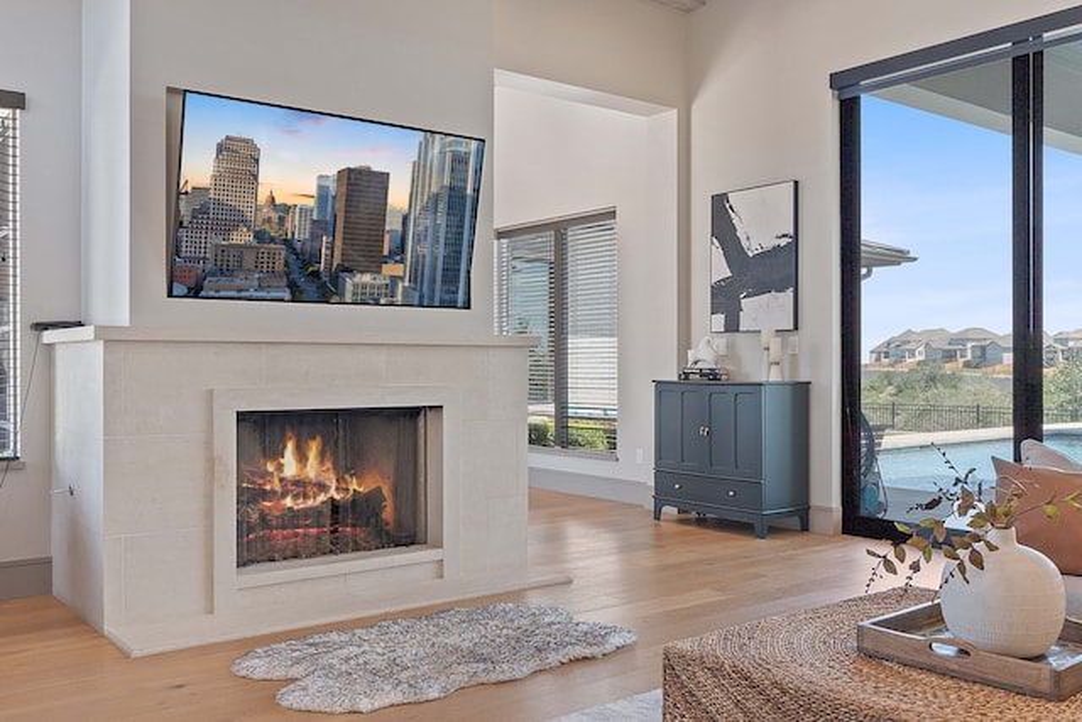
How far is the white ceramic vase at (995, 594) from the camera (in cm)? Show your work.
Edge pixels: (1011, 527), (1011, 656)
True size ≈ 25.4 cm
Size in pixels = 656 - 527 = 129 px
Focal length ≈ 960 px
Depth = focal length × true size / size in pixels = 960 × 25.4 / 129 = 189.0 cm
